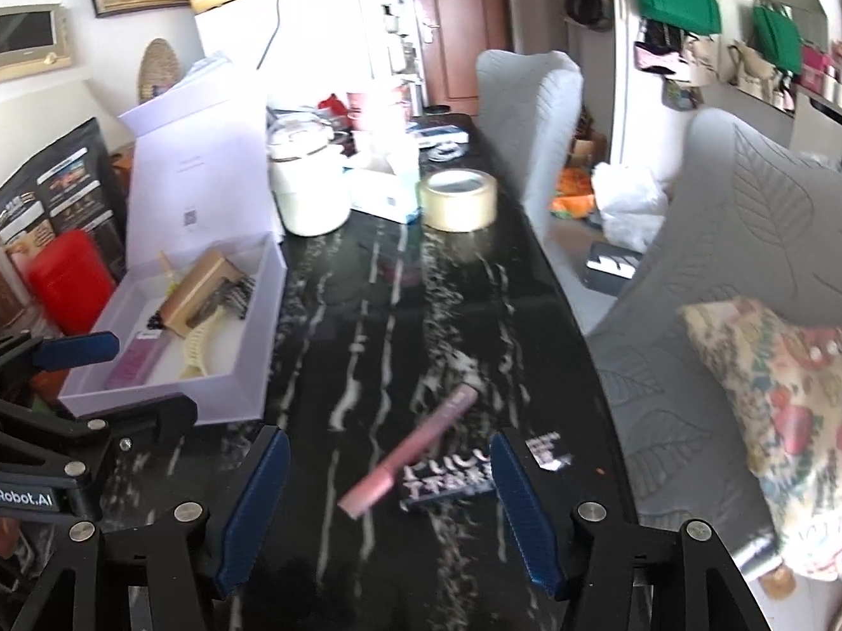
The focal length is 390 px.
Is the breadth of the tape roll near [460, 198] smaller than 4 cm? No
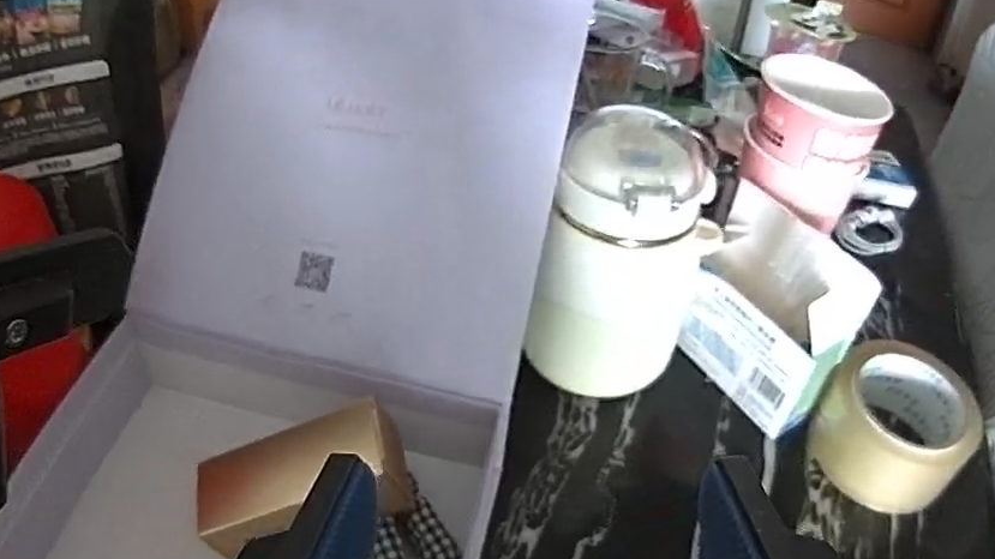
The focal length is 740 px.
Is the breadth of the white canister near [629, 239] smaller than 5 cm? No
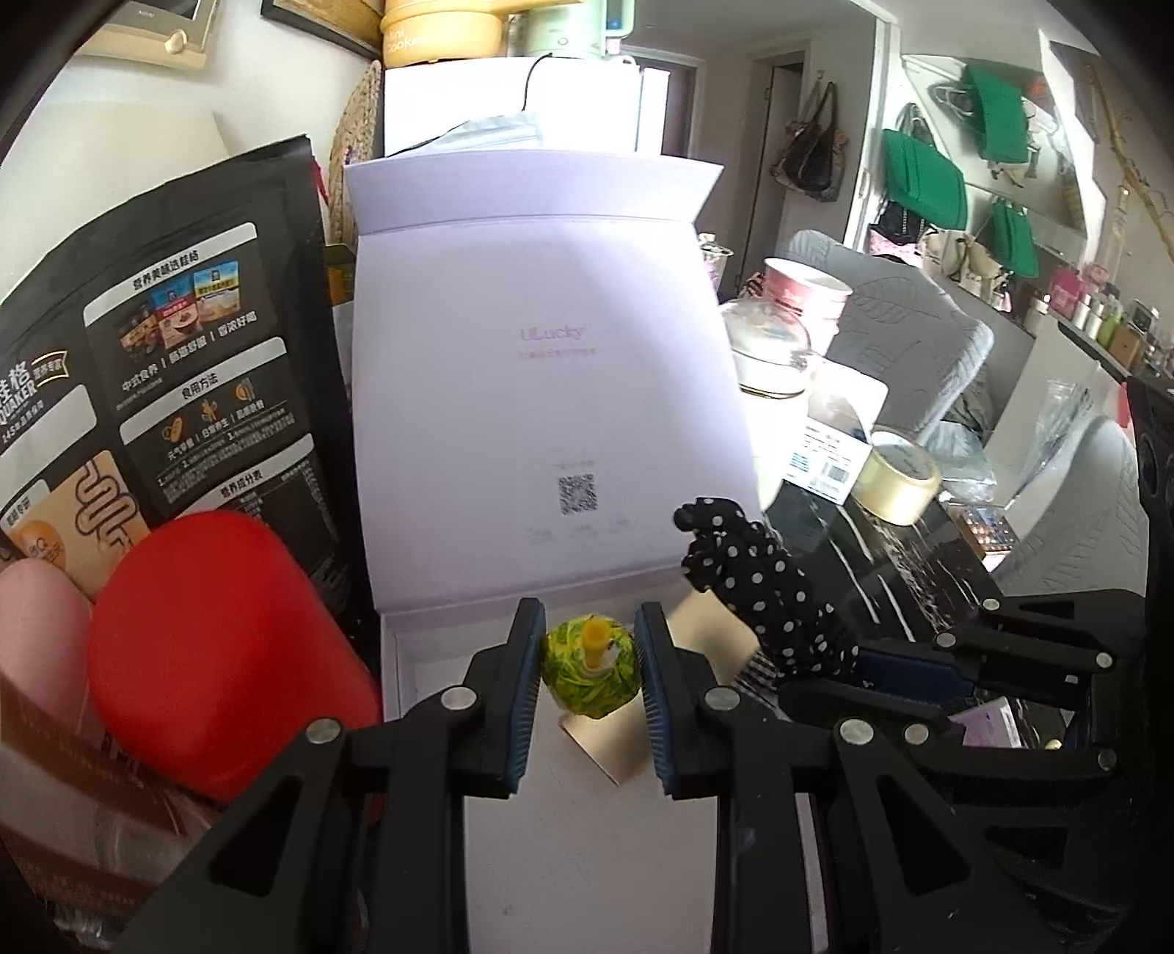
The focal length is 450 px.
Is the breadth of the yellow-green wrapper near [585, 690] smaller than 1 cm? No
